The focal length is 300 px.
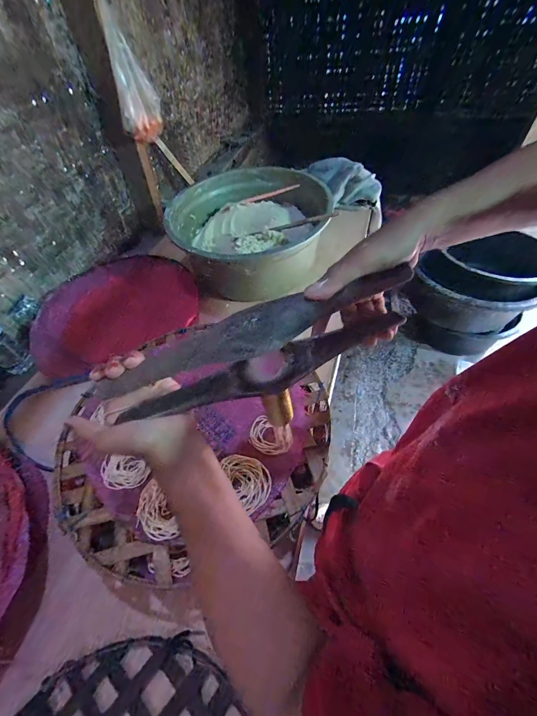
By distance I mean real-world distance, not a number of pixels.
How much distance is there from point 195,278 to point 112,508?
61.8cm

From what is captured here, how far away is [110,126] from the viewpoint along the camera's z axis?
0.97 metres

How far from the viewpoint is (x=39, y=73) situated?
752 mm

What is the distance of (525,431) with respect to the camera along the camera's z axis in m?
0.39

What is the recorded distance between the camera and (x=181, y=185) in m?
1.32

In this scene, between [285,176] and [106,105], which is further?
[106,105]

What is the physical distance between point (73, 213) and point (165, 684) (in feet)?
3.70

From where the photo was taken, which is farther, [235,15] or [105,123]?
[235,15]

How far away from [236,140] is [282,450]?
1.99 meters

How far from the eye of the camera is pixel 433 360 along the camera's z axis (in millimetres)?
1742

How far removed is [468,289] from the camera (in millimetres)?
1324

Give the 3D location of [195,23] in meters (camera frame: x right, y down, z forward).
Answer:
(-0.337, -1.533, 1.366)

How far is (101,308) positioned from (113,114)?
0.69m

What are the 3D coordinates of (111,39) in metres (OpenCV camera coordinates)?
(-0.434, -0.876, 0.812)

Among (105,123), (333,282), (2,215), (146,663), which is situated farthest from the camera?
(105,123)

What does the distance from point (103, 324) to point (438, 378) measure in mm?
1685

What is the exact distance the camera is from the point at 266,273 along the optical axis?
2.334 ft

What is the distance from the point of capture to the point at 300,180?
0.81 meters

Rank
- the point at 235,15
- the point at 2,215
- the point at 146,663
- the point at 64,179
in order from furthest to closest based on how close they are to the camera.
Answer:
the point at 235,15 > the point at 64,179 > the point at 2,215 > the point at 146,663

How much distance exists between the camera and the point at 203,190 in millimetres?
862

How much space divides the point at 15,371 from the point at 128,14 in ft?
3.96

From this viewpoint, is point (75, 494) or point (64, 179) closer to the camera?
point (75, 494)

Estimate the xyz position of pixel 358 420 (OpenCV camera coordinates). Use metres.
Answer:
(0.465, 0.329, 1.548)
